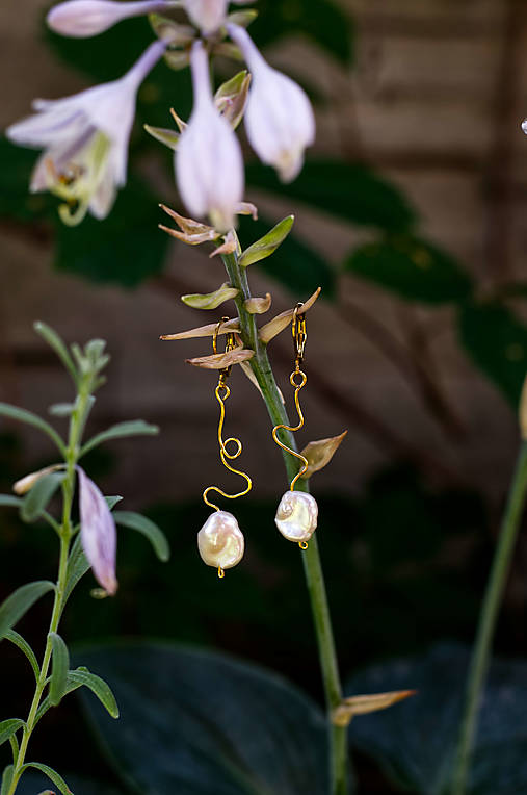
Q: Let me check the distance from the pair of earrings located at (291, 505) to the plant stem located at (63, 568). (Unit: metres) Just the number.
A: 0.050
Q: How far from the gold earring located at (222, 523) is the baroque pearl pendant located at (220, 541) (metres)? Just the number.
A: 0.004
Q: What is the depth value of the baroque pearl pendant located at (220, 541) (metres)? Just the number.
A: 0.261
Q: What is the distance between the camera and the gold earring located at (222, 523) (metres)? Just the number.
A: 0.263
